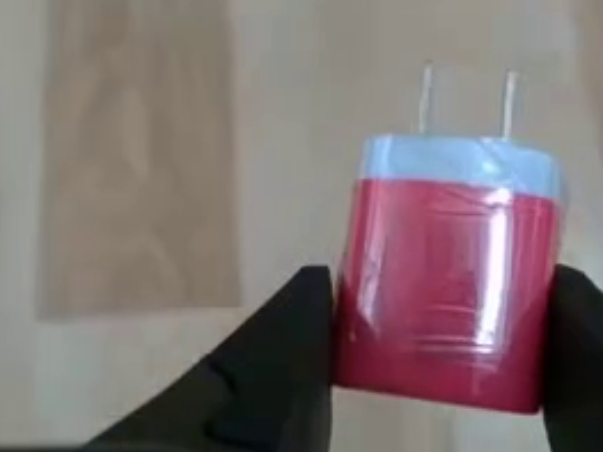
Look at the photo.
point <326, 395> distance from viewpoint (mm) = 90
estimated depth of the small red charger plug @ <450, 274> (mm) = 91
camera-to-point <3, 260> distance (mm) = 176
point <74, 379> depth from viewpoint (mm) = 169
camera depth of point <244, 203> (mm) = 175
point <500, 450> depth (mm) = 160
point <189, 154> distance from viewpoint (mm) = 179
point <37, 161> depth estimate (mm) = 181
